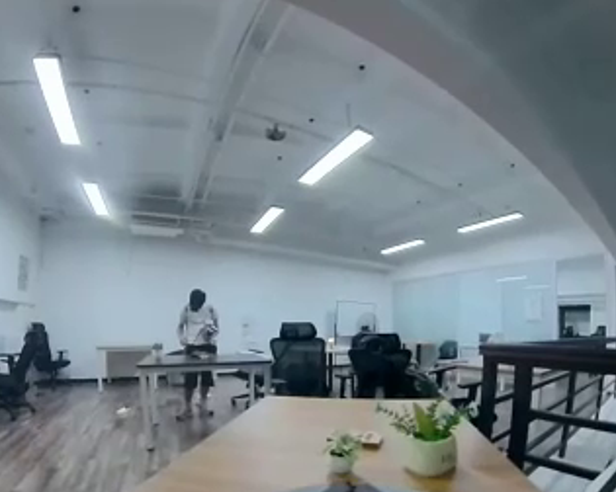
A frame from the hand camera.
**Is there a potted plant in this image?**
yep

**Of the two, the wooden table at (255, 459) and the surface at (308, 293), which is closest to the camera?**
wooden table at (255, 459)

